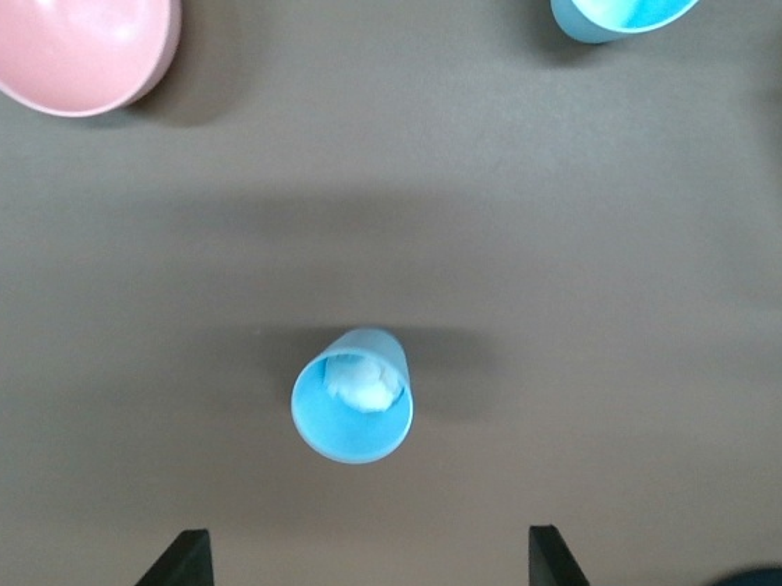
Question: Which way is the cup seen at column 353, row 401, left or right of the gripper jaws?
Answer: That's left.

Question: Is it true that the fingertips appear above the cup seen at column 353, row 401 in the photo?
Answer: No.

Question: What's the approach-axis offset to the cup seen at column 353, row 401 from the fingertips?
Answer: Around 9.1 in to go.

